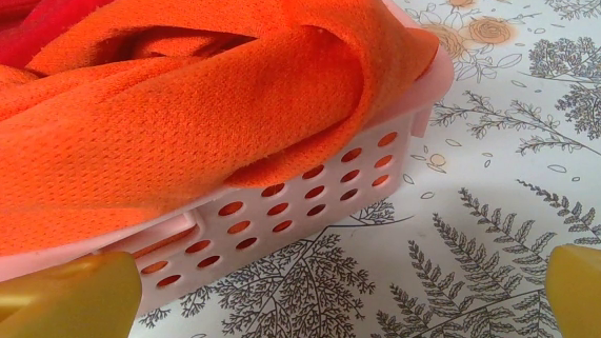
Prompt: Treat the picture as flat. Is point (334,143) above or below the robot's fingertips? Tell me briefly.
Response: Point (334,143) appears above the robot's fingertips in the picture.

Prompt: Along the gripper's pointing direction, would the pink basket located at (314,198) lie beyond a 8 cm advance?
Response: No.

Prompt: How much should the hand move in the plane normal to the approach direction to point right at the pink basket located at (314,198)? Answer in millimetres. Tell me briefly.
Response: You'd move 10 mm left and 24 mm down.

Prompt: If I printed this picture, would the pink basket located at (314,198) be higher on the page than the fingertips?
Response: Yes.

